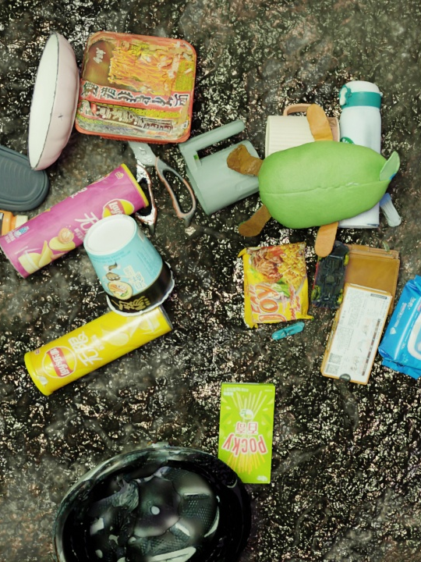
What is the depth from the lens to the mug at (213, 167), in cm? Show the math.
Opposite edges: (208, 131), (237, 201)
True size across the view ≈ 11.4 cm
Apparent size = √((237 − 208)² + (201 − 131)²) = 76 px
Focal length ≈ 720 px
Depth = focal length × true size / apparent size = 720 × 11.4 / 76 = 108.0 cm
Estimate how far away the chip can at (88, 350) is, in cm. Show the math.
Opposite edges: (30, 377), (162, 308)
True size across the view ≈ 22.5 cm
Apparent size = √((162 − 30)² + (377 − 308)²) = 149 px
Depth = focal length × true size / apparent size = 720 × 22.5 / 149 = 108.7 cm
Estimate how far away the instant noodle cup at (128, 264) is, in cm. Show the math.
Opposite edges: (107, 216), (148, 310)
True size across the view ≈ 14.8 cm
Apparent size = √((148 − 107)² + (310 − 216)²) = 103 px
Depth = focal length × true size / apparent size = 720 × 14.8 / 103 = 103.5 cm
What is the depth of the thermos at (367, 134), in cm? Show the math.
Opposite edges: (360, 80), (360, 228)
True size across the view ≈ 23.2 cm
Apparent size = 228 − 80 = 148 px
Depth = focal length × true size / apparent size = 720 × 23.2 / 148 = 112.9 cm
